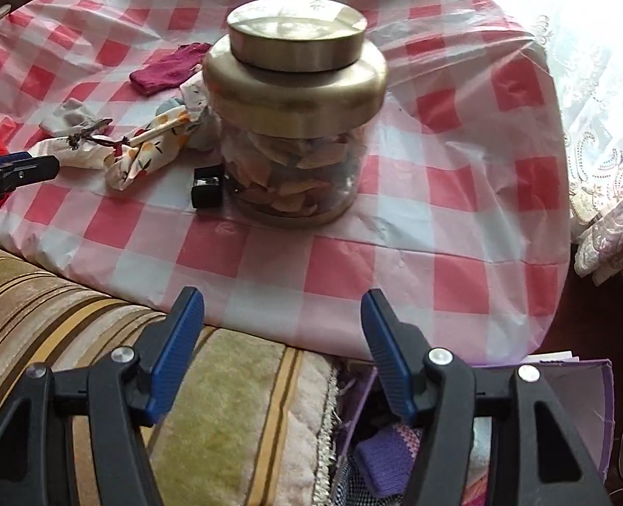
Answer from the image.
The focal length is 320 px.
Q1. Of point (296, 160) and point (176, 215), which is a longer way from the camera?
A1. Point (176, 215).

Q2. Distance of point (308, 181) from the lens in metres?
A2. 0.244 metres.

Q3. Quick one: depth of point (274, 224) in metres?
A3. 0.281 metres.

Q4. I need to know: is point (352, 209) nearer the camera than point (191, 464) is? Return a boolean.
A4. False

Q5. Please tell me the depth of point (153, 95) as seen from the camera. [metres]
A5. 0.371 metres.

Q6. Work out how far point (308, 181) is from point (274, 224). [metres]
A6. 0.057 metres.

